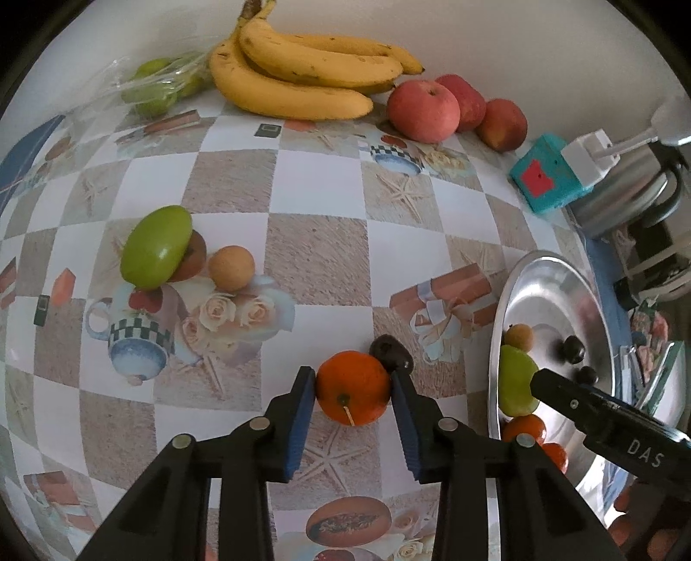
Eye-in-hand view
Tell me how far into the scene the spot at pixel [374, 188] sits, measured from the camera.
That's 188 mm.

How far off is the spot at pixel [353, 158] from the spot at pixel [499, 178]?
About 184 mm.

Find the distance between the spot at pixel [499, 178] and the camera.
250 mm or so.

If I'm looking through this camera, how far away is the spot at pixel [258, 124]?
It's about 181 mm away.

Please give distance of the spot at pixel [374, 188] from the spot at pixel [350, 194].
Looks like 22 mm.

